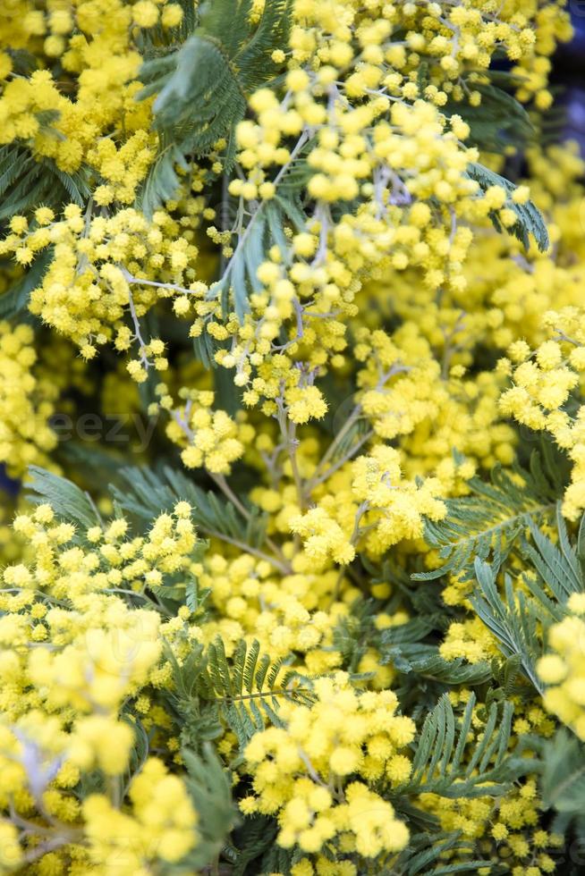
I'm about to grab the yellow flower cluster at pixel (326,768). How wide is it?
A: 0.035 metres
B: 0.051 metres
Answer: B
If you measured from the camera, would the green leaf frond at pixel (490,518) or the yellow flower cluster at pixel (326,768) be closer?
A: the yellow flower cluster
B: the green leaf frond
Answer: A
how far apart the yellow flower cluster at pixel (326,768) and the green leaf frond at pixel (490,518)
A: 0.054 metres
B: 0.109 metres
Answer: B
